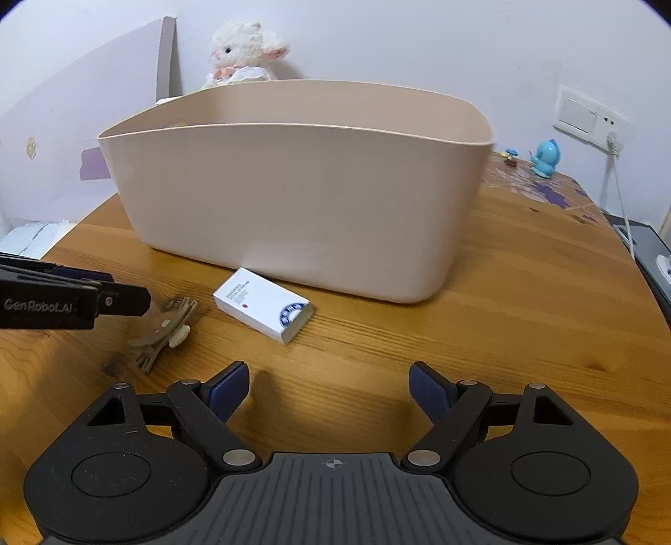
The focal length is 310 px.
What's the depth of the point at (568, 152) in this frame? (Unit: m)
About 0.44 m
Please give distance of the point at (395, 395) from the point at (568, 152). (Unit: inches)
About 24 in
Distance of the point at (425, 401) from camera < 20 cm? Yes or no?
Yes
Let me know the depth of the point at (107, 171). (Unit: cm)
About 62 cm
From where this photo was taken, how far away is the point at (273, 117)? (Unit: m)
About 0.32 m
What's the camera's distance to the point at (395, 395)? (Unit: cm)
About 17 cm
